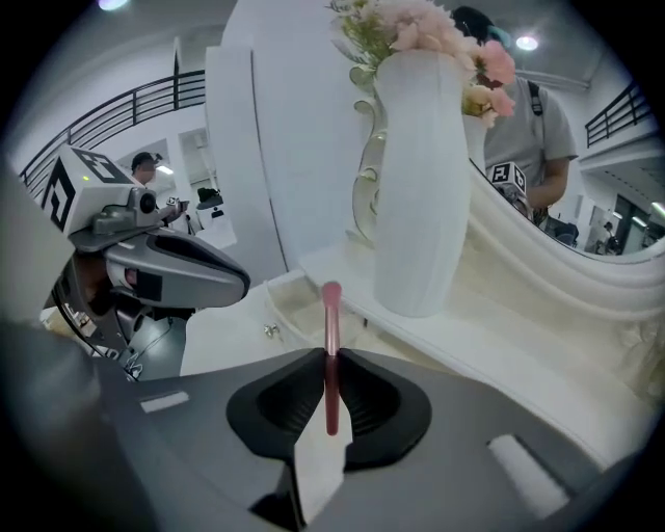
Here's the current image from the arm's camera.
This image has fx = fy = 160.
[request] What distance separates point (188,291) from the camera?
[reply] About 79 millimetres
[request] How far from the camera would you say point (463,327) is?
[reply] About 129 millimetres
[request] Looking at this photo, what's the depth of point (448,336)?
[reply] About 126 millimetres
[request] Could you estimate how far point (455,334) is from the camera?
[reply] About 126 millimetres
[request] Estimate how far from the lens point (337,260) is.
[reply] About 282 millimetres
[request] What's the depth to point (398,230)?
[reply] About 129 millimetres
